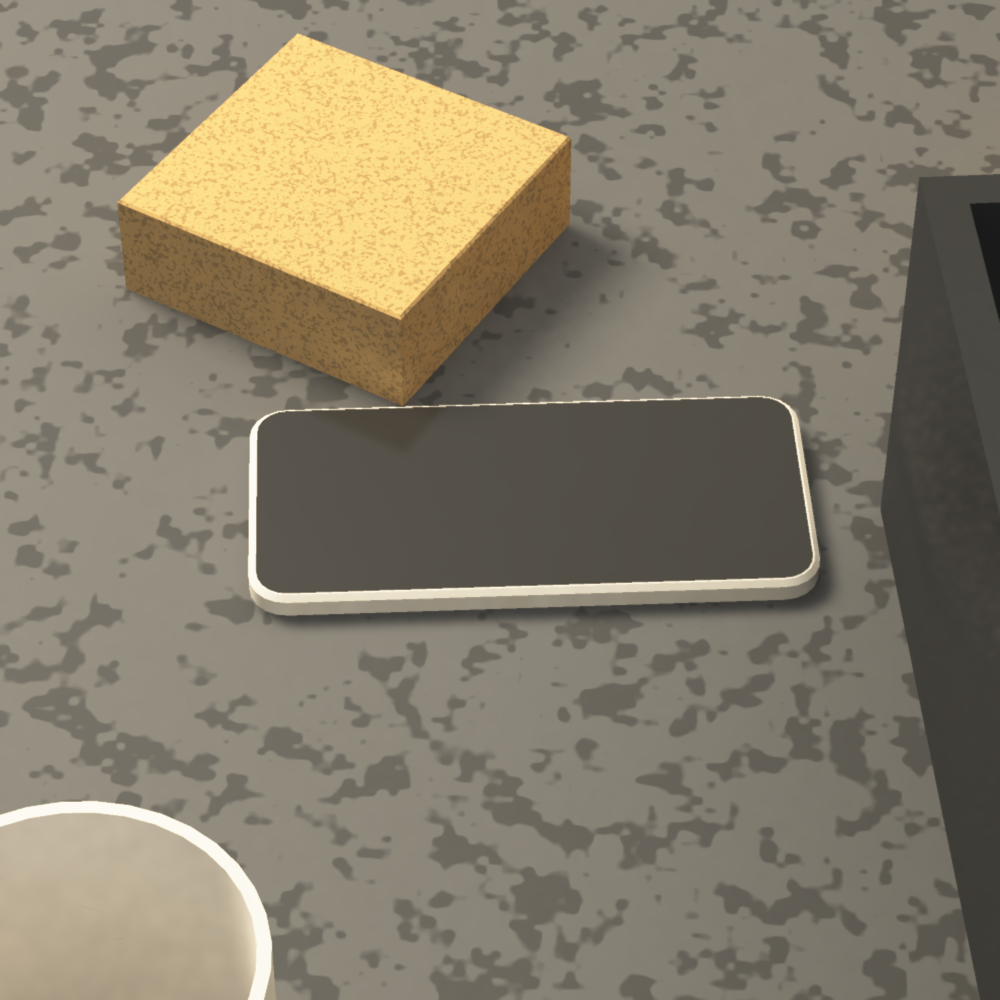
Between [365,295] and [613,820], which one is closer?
[613,820]

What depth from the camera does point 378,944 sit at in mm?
827

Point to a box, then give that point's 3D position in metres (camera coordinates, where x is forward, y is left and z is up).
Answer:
(347, 216), at (0.969, 0.044, 0.082)

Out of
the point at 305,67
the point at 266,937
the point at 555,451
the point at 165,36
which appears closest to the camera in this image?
the point at 266,937

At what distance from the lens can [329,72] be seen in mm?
1016

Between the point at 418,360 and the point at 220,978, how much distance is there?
0.27m

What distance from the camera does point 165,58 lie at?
3.537 feet

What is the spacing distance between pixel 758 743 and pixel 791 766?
11mm

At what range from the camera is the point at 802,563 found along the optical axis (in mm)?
908

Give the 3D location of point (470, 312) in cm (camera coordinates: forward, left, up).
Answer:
(97.9, 0.9, 5.5)

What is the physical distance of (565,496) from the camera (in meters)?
0.93

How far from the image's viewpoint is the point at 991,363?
0.80 m

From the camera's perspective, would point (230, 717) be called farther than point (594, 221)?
No

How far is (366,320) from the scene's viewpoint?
0.95 m

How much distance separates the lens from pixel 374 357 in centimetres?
95.5

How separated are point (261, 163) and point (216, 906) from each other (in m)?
0.33

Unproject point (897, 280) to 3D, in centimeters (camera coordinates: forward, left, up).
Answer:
(100.2, -11.9, 6.6)
